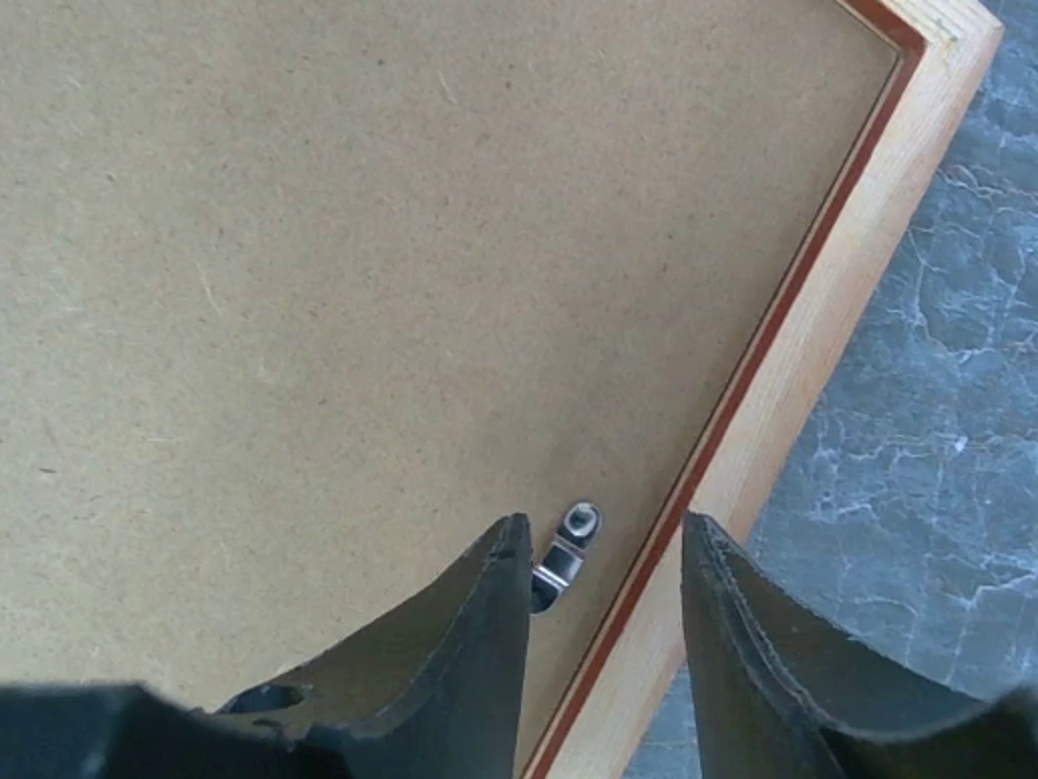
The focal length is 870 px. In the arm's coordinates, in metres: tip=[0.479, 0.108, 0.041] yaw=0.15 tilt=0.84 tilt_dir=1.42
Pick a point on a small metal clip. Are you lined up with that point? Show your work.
Small metal clip: at (564, 554)
Spot straight below the gripper: (569, 509)
Gap right in the image ≈ -0.001 m
Gap up in the image ≈ -0.009 m
Image right, in the arm's axes = (cos(yaw), sin(yaw)) = (cos(0.15), sin(0.15)) = (0.989, 0.149)
Image up, in the arm's axes = (-sin(yaw), cos(yaw)) = (-0.149, 0.989)
Move = gap right · image right + gap up · image up = -0.001 · (0.989, 0.149) + (-0.009) · (-0.149, 0.989) = (0.000, -0.009) m
Target = tip + move = (0.479, 0.108) + (0.000, -0.009) = (0.479, 0.099) m
Length of the move = √(0.000² + (-0.009)²) = 0.009 m
Lined up (within 0.02 m)? 0.009 < 0.02, so yes
